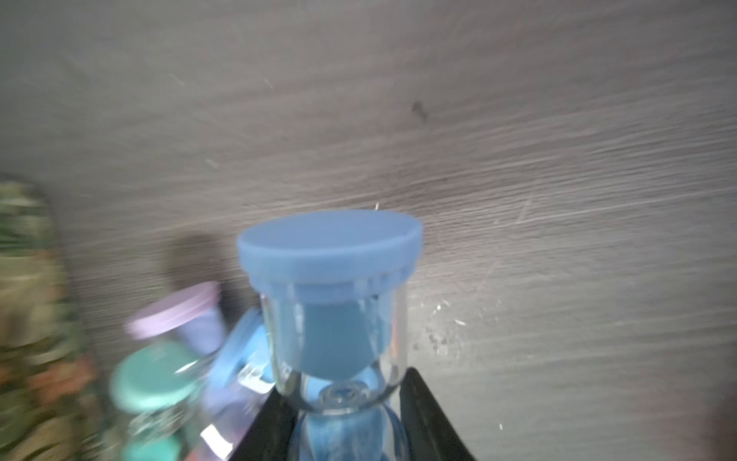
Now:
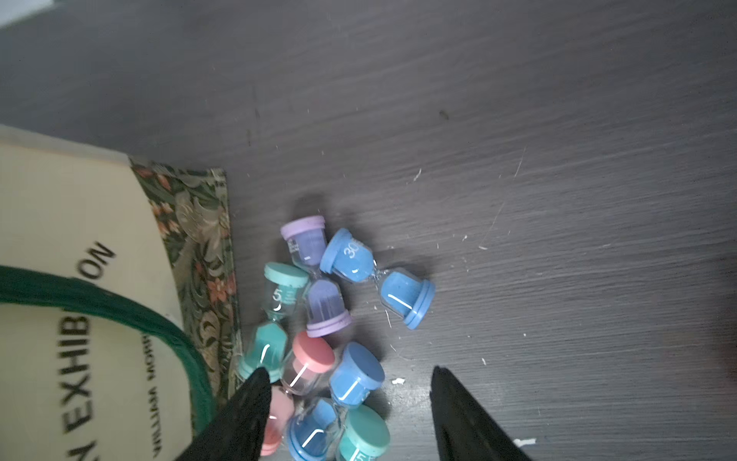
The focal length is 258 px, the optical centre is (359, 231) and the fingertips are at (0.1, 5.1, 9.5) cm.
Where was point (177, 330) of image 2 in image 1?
out of view
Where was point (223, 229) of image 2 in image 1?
[50, 288]
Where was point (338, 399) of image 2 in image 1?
out of view
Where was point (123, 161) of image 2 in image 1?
out of view
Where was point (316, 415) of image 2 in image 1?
out of view
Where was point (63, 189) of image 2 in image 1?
out of view
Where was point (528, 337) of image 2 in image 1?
[505, 429]
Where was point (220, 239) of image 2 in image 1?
[45, 305]
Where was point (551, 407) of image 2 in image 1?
out of view
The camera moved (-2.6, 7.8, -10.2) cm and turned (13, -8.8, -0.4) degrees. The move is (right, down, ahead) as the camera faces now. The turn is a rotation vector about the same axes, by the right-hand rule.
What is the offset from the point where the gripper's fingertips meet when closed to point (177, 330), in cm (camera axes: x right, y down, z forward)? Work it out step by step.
Match in image 1: out of view, so can't triangulate
Estimated depth ~ 18.2 cm
Right of the camera ~ -12.8 cm
Down from the camera ~ 6.5 cm
Offset = (right, down, depth) - fingertips = (-12.8, 6.5, 18.2) - (0.1, 5.1, 9.5) = (-12.9, 1.4, 8.7) cm
Would closing now pinch that exact spot? no
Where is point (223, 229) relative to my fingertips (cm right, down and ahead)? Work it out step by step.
Match in image 1: (50, 288)
Lens distortion: small
Without the rotation = (50, 288) rotated by (-13, 8.8, 0.4) degrees = (115, 337)
Shift in x = 115 - 223 = -108 px
Pixels from centre = 115 - 359 = -244 px
Depth = (focal length * move right - pixels from centre * move ahead) / shift = (258 * (-2.6) - (-244) * (-10.2)) / (-108) = (-670.8 - 2488.8) / (-108) = -3159.6 / (-108) = 29.3 cm
Right of the camera = (x - centre x) * depth / focal length = (223 - 359) * 29.3 / 258 = -15.4 cm
Down from the camera = (y - centre y) * depth / focal length = (229 - 231) * 29.3 / 258 = -0.2 cm
Offset = (right, down, depth) - fingertips = (-15.4, -0.2, 29.3) - (0.1, 5.1, 9.5) = (-15.5, -5.3, 19.8) cm
Would closing now pinch that exact spot? no
